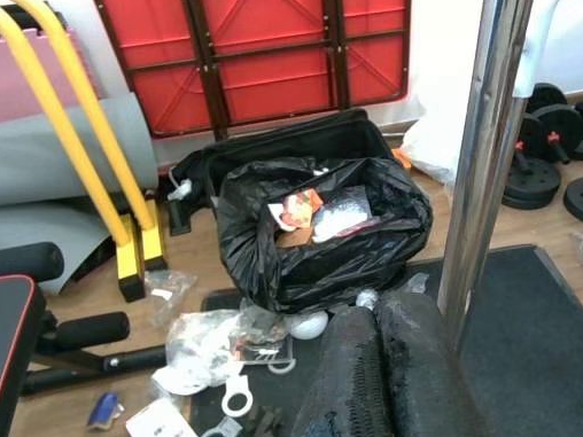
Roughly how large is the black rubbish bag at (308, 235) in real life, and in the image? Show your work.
Physical span ≈ 49.1 cm
Edges: (219, 235), (428, 235)
Span in the image = 428 - 219 = 209 px
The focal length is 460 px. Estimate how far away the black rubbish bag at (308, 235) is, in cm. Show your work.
Depth = focal length * physical span / span in the image = 460 * 49.1 / 209 = 108.1 cm
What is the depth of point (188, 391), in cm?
98.6
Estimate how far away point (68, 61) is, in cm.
101.9
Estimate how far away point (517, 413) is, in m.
0.978
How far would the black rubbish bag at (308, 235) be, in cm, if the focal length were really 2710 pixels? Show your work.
Depth = focal length * physical span / span in the image = 2710 * 49.1 / 209 = 636.7 cm
